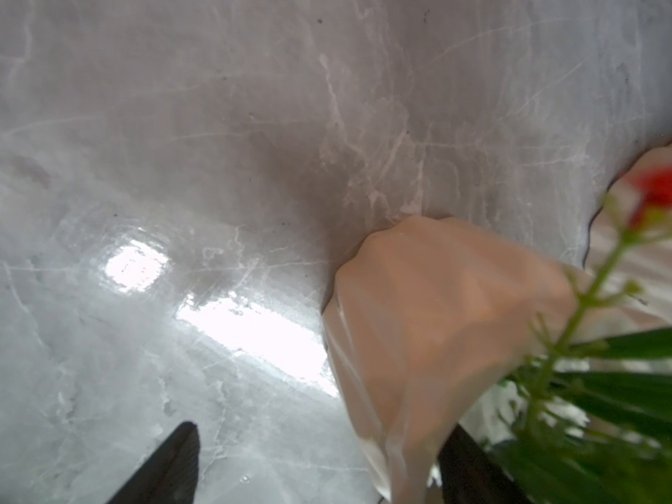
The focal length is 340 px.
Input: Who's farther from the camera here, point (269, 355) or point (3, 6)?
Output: point (269, 355)
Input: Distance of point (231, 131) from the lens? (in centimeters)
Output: 12.2 centimetres
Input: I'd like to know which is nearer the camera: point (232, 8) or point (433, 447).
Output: point (433, 447)
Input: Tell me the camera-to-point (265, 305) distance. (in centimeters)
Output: 14.4 centimetres
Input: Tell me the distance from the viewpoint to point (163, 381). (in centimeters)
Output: 14.4 centimetres
